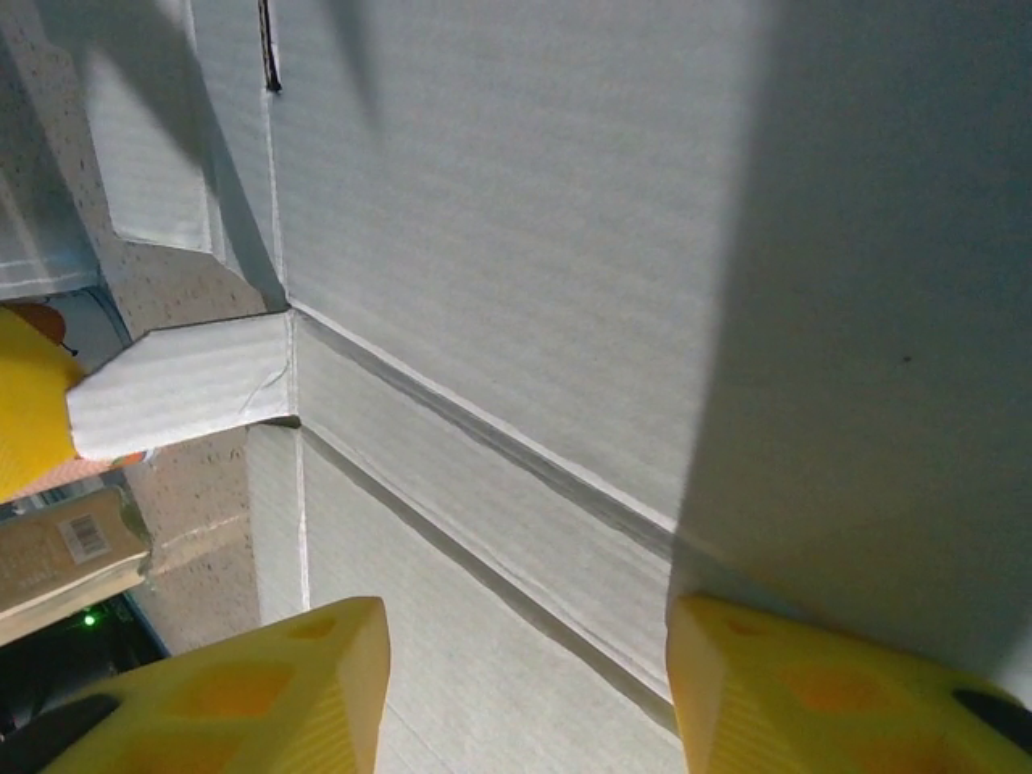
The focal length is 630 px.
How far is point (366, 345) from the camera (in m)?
0.130
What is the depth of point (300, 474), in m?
0.168
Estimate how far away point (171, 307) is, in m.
0.199
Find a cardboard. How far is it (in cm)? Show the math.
Pixel: (76, 552)
Edge pixels: (39, 510), (82, 607)
Size in pixels = √((82 − 39)² + (607 − 510)²) = 106 px
Real size ≈ 4.9 cm
Depth = focal length × real size ÷ size in pixels = 630 × 4.9 ÷ 106 = 29.1 cm
